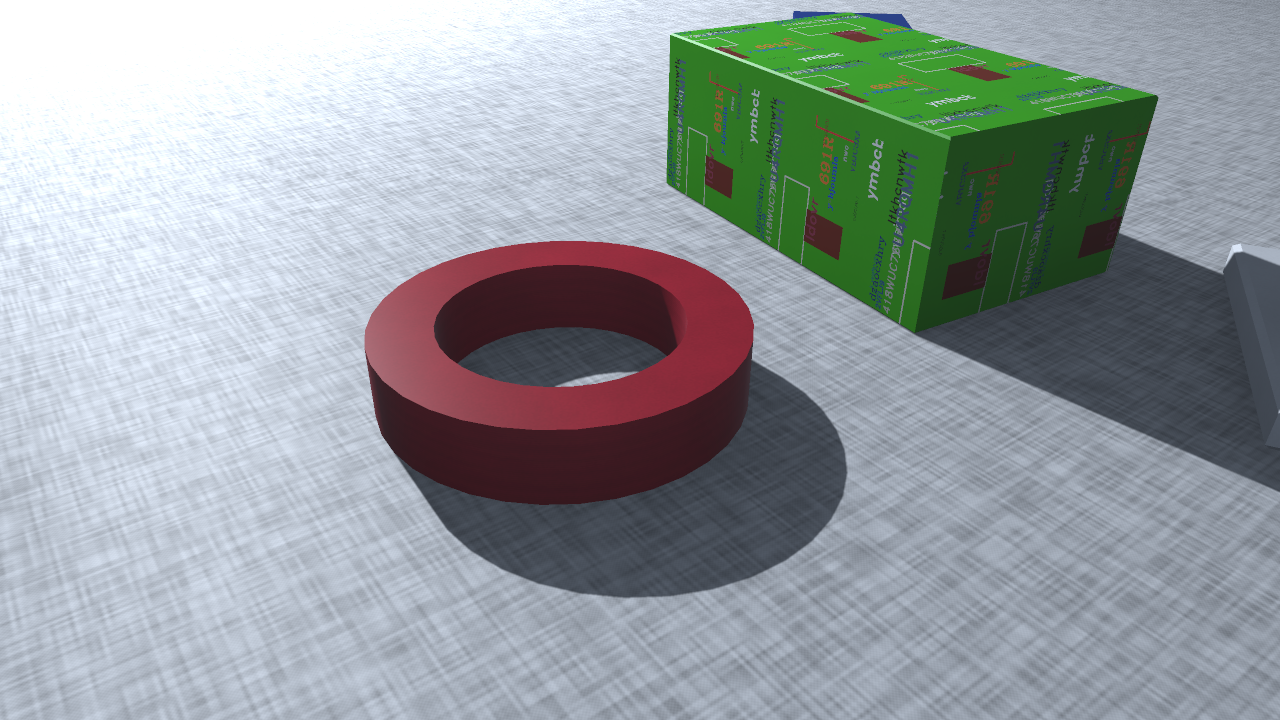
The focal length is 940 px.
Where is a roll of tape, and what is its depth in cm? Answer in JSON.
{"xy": [559, 424], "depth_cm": 23.6}
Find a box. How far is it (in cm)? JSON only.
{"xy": [904, 159], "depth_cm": 31.0}
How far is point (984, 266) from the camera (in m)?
0.329
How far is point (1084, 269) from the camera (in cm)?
36.2
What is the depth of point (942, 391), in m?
0.296
